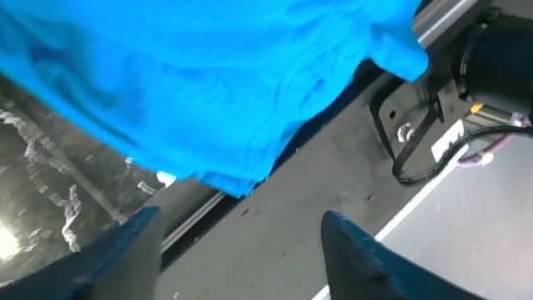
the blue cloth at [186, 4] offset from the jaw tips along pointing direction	8.8 centimeters.
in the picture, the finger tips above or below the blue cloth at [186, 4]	Below.
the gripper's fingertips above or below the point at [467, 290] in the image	Above.
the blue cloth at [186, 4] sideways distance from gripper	2.3 centimeters left.
